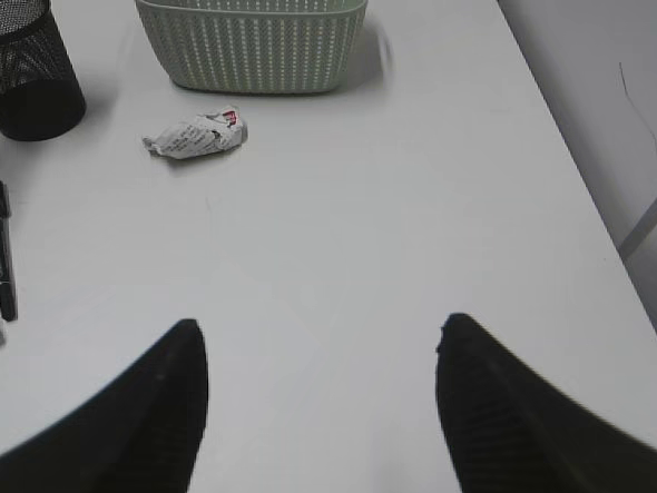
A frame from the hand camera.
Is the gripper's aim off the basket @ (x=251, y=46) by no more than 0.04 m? no
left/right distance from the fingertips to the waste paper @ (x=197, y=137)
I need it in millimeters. left 98 mm
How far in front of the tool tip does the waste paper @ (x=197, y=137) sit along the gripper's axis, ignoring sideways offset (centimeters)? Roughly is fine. 35 cm
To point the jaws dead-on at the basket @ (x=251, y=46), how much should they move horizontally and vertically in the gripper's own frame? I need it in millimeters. left 56 mm and up 36 mm
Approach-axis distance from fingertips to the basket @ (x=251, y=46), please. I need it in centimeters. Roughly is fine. 40 cm
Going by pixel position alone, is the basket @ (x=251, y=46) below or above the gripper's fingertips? above
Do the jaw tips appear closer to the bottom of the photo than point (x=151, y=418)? no
